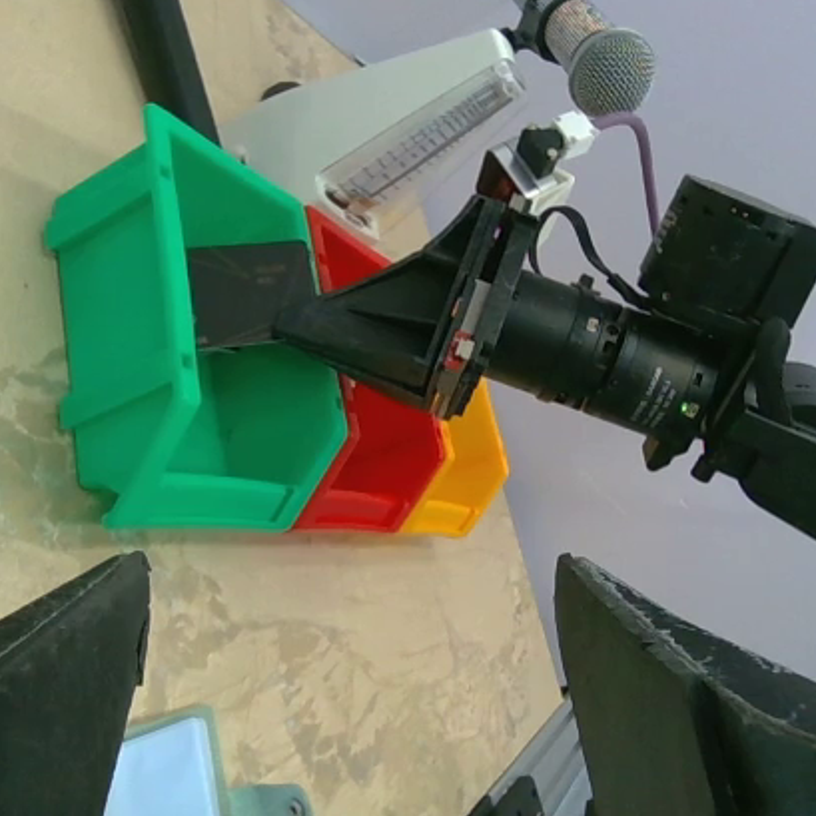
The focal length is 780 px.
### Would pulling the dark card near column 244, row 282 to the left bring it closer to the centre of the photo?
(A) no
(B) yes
A

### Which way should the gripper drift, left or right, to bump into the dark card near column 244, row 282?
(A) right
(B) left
B

